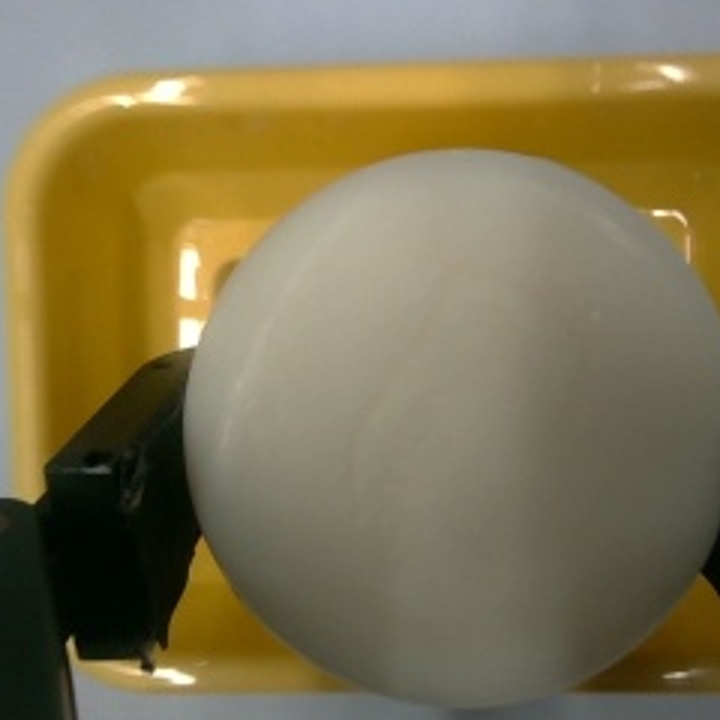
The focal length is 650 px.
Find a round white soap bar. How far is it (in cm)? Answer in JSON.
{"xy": [463, 394], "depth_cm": 6.2}
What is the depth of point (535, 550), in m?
0.063
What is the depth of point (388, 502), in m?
0.063
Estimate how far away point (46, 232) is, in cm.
10.1
